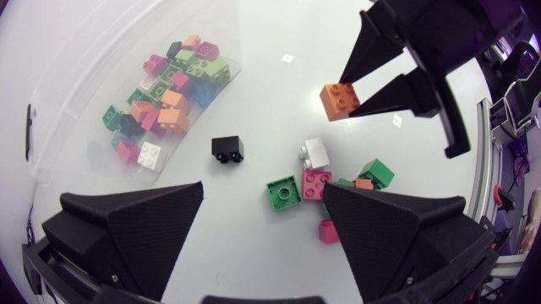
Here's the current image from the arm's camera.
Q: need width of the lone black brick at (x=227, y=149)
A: 35 mm
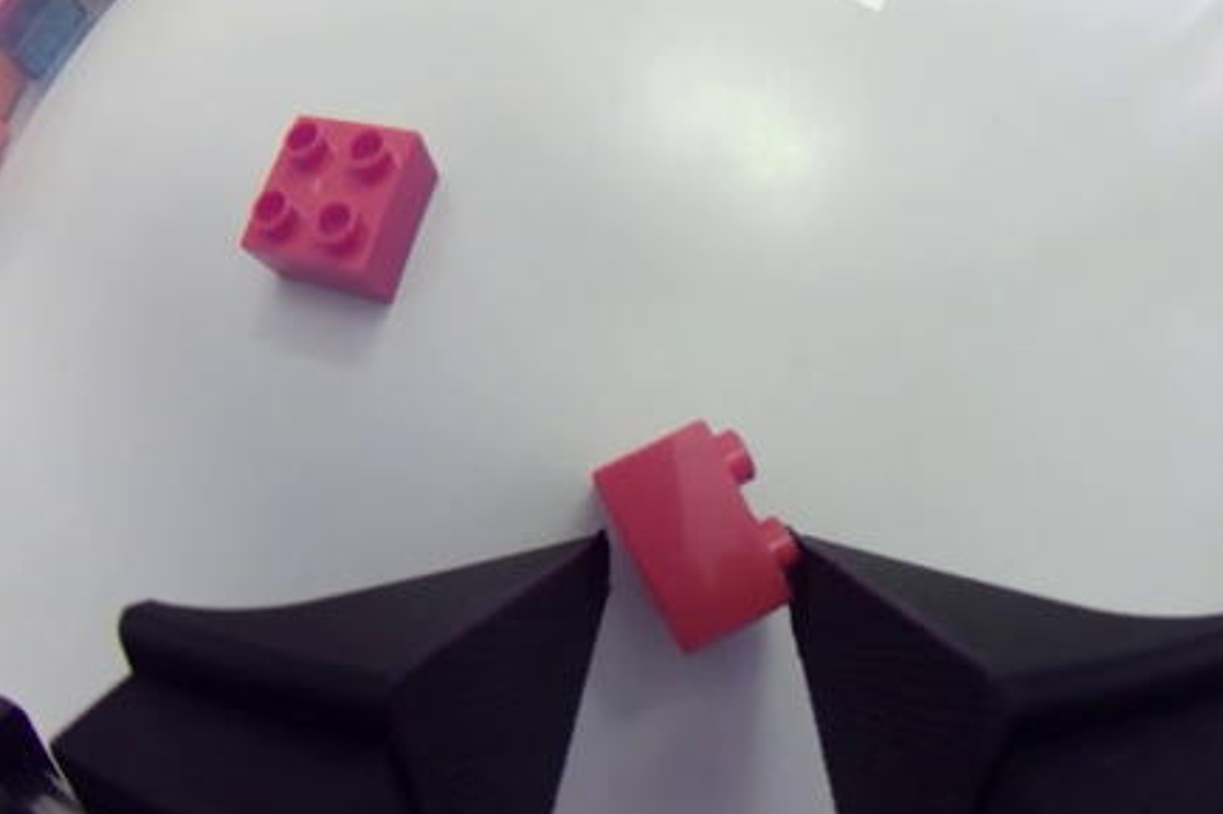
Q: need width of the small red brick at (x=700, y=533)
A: 20 mm
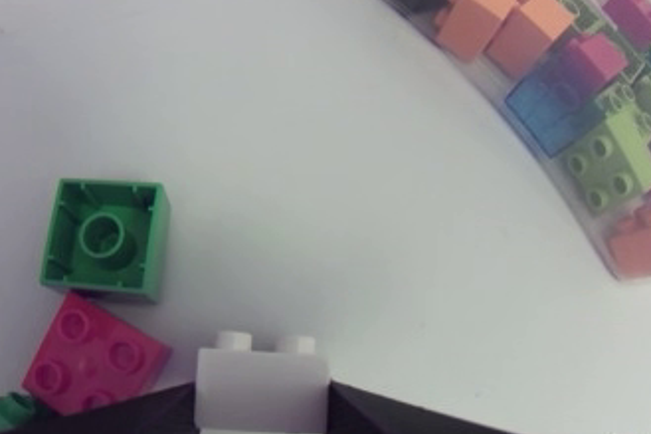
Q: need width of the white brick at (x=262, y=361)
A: 18 mm
